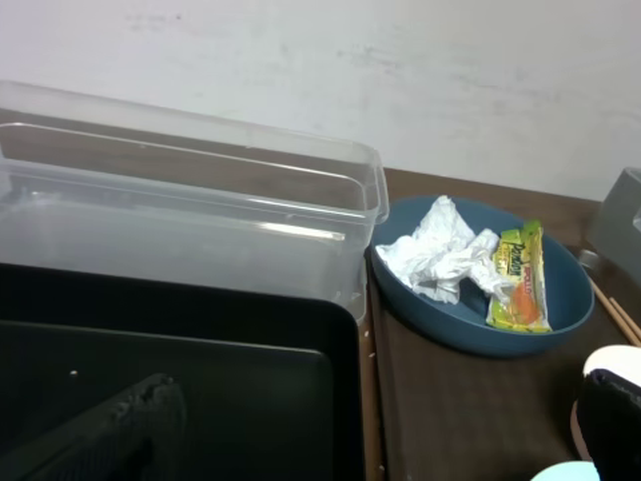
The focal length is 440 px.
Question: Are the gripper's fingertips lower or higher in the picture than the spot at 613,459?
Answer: Higher.

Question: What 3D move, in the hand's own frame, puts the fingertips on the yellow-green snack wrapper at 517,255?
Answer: Right: 0.139 meters / down: 0.131 meters / forward: 0.311 meters.

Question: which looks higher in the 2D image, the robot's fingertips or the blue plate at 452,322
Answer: The blue plate at 452,322.

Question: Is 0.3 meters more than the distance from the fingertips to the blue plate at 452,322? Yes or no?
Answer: Yes.

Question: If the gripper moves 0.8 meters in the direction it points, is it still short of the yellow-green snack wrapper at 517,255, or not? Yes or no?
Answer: No.

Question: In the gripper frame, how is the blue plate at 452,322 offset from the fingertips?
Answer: Right: 0.056 meters / down: 0.124 meters / forward: 0.192 meters.

